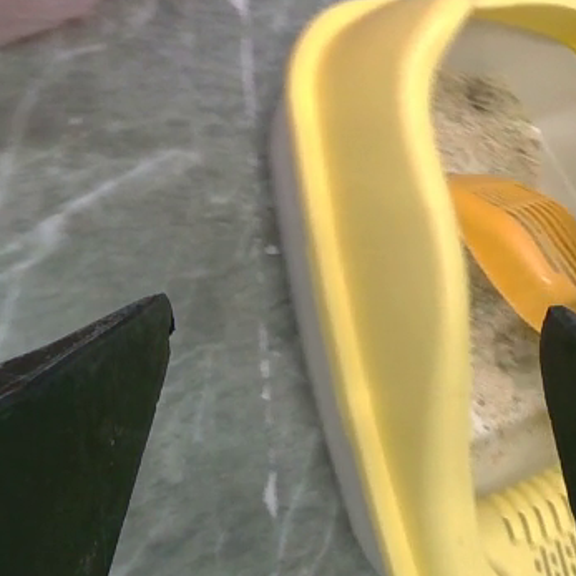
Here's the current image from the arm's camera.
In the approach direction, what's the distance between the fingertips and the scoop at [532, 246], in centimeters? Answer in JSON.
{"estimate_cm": 15.3}

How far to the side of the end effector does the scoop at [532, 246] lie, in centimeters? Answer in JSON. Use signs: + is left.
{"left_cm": -9.1}

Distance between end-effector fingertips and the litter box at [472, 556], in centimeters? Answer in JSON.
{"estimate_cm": 20.5}

